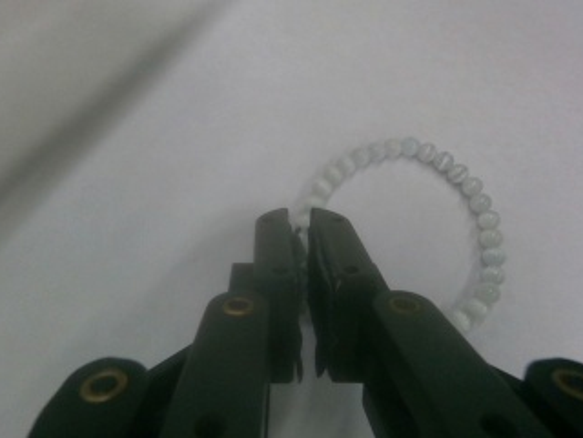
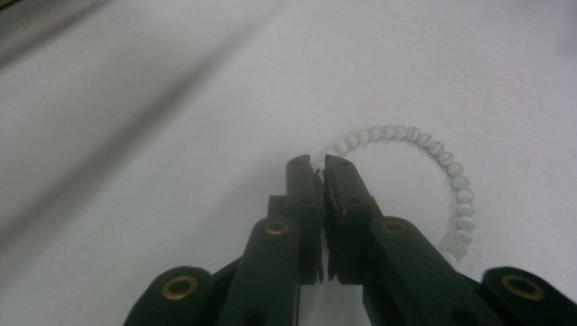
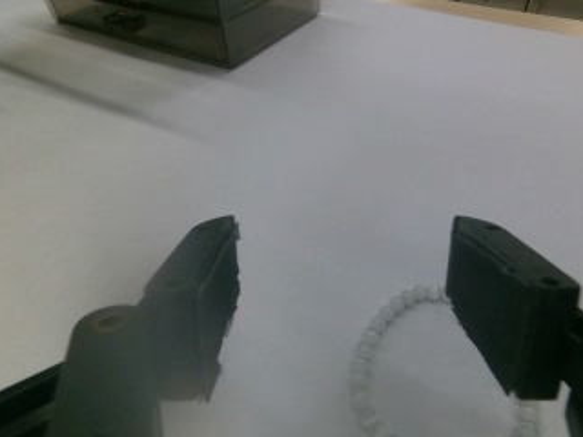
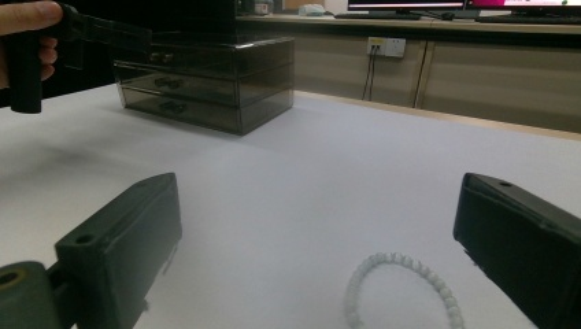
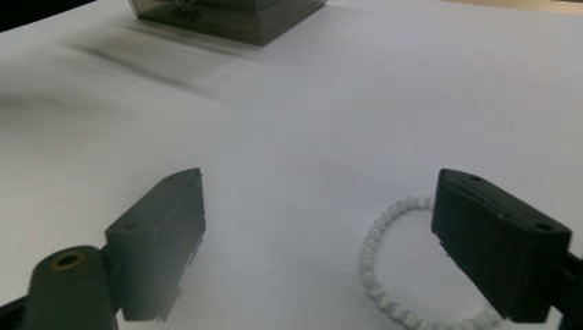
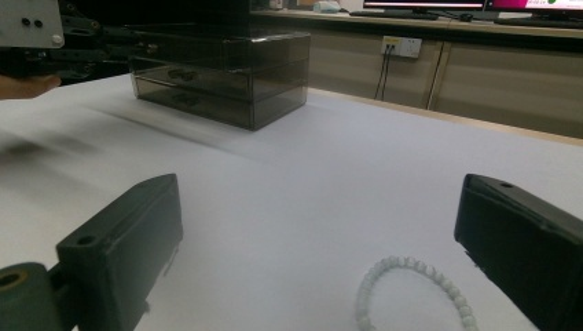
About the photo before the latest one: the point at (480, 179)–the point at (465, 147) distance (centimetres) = 11.1
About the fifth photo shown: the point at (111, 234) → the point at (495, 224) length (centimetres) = 8.7
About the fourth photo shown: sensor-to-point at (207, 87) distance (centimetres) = 35.8
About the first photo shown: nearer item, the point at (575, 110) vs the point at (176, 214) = point at (176, 214)
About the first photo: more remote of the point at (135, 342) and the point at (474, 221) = point at (474, 221)
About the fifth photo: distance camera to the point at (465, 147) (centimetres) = 18.3
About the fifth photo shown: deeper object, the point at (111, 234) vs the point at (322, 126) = point at (322, 126)
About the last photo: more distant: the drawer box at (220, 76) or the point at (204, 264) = drawer box at (220, 76)
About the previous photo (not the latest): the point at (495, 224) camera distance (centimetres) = 7.1
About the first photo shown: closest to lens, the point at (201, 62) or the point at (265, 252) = point at (265, 252)
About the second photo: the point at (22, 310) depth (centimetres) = 8.9
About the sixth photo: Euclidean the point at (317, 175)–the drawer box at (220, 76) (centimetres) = 17.6
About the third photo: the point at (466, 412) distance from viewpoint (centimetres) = 12.5
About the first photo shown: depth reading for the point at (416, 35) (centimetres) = 15.6
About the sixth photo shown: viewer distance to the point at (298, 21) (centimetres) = 158.2
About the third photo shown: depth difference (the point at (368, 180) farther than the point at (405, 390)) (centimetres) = 7.4
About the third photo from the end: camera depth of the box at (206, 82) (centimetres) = 35.6
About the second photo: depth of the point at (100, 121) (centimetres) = 11.8
